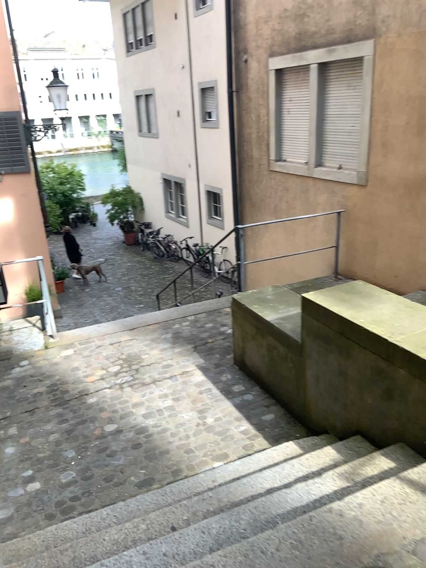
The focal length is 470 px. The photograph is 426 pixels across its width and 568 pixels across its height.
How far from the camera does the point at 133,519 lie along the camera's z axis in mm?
2336

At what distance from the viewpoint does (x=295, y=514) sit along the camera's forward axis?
1936 mm

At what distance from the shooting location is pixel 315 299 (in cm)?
292

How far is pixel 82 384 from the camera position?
4051 millimetres

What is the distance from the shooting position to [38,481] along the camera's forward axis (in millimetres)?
2982

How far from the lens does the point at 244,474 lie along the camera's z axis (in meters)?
2.59

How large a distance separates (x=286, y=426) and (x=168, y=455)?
838mm

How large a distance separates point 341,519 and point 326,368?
119 cm

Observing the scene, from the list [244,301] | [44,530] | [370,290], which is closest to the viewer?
[44,530]

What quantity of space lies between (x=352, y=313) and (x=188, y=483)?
136 cm

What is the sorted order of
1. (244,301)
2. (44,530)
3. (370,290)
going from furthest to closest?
1. (244,301)
2. (370,290)
3. (44,530)

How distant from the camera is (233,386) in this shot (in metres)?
3.90

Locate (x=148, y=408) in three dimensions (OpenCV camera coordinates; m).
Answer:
(-0.49, 1.01, 3.68)

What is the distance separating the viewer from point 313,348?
305cm

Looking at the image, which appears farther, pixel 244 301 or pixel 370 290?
pixel 244 301

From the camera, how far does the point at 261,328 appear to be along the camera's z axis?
3547 millimetres

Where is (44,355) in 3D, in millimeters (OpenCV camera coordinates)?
(-1619, 746, 4582)

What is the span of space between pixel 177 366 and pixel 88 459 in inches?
50.9

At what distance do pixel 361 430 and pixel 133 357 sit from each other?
2.33 metres

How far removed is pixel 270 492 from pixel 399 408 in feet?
2.58

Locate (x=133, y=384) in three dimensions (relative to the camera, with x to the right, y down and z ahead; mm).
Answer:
(-669, 900, 4023)

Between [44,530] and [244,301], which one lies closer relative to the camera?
[44,530]
